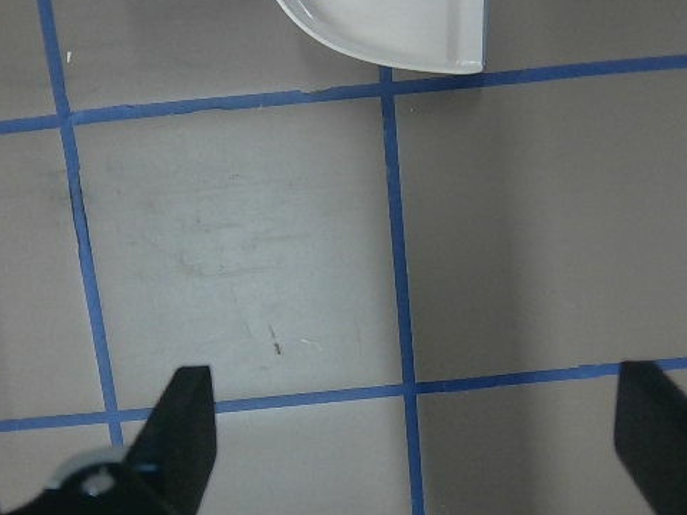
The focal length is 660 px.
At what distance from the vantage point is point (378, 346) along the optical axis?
1.701ft

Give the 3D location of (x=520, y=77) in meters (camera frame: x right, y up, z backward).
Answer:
(0.133, 0.136, -0.492)

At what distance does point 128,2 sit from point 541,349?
16.21 inches

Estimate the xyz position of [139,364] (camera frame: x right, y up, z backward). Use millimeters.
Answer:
(-158, -82, -521)

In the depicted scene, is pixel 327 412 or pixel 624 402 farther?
pixel 327 412

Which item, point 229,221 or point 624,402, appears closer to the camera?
point 624,402

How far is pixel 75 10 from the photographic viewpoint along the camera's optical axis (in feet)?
1.600

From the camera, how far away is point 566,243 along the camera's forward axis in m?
0.511

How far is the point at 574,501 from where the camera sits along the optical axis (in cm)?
53.5

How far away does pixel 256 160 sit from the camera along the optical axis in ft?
1.650

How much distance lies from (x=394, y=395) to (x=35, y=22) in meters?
0.391

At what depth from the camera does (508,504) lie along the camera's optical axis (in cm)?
53.5

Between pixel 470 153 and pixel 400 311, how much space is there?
0.436 ft

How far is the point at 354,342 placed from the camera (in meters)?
0.518

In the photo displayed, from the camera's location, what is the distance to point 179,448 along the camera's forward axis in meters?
0.117

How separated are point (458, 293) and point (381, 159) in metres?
0.121

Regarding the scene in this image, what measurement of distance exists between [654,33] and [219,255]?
373mm

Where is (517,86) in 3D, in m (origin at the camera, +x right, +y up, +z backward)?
(0.132, 0.130, -0.495)

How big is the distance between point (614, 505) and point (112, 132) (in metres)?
0.491

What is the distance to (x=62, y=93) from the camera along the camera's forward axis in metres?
0.495
